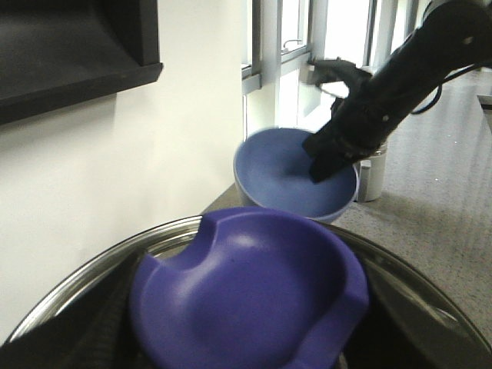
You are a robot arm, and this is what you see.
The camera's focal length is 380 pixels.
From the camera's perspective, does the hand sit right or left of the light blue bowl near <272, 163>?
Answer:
left
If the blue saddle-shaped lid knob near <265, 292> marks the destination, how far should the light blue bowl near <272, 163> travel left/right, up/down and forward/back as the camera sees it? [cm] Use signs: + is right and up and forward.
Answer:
(-3.0, -3.9, -40.2)
